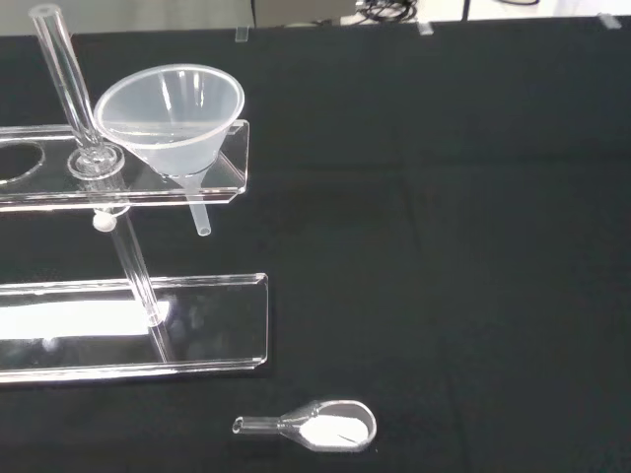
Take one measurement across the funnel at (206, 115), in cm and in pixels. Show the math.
True size ≈ 7.5 cm
Edges: (152, 168), (238, 84)
Size in the image = √((238 − 152)² + (168 − 84)²) = 120 px
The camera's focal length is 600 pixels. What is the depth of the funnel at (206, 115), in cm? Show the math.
Distance from the camera = focal length × true size ÷ size in the image = 600 × 7.5 ÷ 120 = 37.5 cm
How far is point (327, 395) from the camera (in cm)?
47.8
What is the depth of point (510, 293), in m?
0.550
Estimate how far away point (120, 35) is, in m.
0.881
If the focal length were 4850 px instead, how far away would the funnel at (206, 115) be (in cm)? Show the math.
Distance from the camera = focal length × true size ÷ size in the image = 4850 × 7.5 ÷ 120 = 303.1 cm
